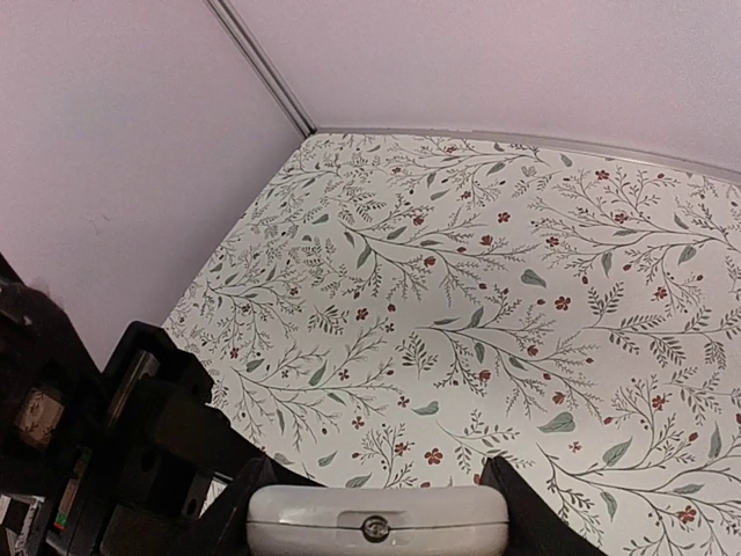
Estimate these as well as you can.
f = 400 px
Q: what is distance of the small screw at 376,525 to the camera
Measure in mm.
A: 62 mm
